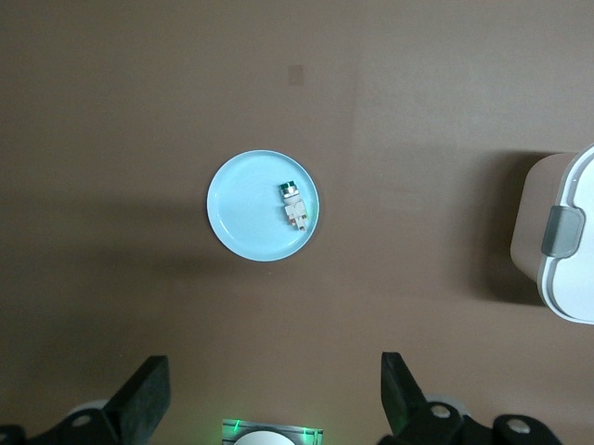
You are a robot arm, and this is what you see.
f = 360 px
(1) The lid located at (566, 277) — how far ahead of the fingertips along the approach axis? No need to be exact.
Solution: 11 inches
(2) I'm aiming for the lid located at (566, 277): left or right from here?
Solution: Right
